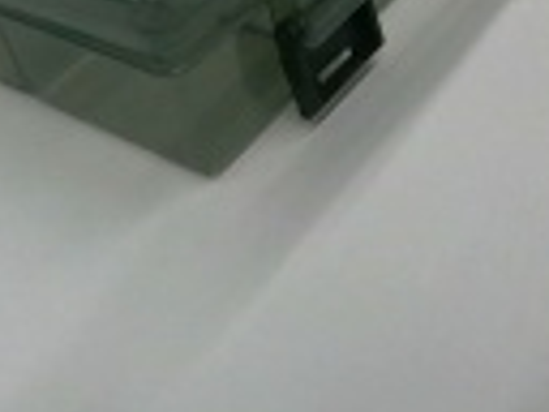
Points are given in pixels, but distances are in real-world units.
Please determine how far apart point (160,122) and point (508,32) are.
about 8.5 centimeters
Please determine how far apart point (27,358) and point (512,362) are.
about 9.0 centimeters
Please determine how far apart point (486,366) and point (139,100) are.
about 9.0 centimeters
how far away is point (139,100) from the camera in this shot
about 19.8 centimeters
